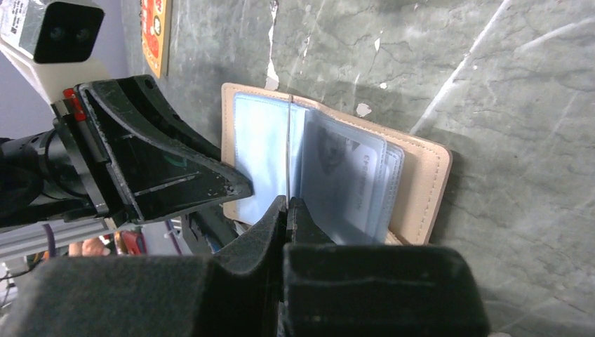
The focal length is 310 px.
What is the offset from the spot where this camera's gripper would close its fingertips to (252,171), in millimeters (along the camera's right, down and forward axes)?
(-29, -15, 59)

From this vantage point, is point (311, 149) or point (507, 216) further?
point (311, 149)

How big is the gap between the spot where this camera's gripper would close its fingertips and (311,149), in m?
0.03

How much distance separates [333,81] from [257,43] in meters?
0.08

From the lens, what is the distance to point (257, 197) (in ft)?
0.69

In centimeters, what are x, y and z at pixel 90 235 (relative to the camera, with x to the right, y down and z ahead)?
(-44.5, 14.4, 63.2)

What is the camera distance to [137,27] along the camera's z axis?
468mm

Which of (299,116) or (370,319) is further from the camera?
(299,116)

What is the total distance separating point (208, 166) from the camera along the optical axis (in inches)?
8.16

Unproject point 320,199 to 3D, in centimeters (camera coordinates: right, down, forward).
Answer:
(0.9, 1.7, 16.1)

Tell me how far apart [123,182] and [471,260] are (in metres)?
0.21

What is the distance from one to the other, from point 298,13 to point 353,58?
0.163ft

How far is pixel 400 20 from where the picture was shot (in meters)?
0.12

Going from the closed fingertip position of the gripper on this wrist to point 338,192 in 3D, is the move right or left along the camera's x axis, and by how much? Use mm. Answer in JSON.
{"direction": "right", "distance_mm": 23}

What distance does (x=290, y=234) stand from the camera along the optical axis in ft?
0.31

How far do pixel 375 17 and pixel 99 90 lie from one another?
170 mm

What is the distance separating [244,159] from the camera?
21.0 cm

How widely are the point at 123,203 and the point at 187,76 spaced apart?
16.7 cm

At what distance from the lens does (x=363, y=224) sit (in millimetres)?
138

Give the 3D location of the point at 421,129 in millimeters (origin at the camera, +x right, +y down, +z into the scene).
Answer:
(47, -15, 121)

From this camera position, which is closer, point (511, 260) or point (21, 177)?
point (511, 260)

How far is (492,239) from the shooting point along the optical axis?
0.11m

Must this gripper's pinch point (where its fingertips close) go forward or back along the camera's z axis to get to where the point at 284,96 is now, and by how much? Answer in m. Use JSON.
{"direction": "forward", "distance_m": 0.027}

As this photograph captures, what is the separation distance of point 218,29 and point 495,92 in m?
0.22

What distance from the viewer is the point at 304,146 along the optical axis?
0.17 meters

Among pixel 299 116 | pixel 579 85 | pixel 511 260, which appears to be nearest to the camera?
pixel 579 85

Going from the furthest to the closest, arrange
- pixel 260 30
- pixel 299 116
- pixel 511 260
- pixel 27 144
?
1. pixel 27 144
2. pixel 260 30
3. pixel 299 116
4. pixel 511 260
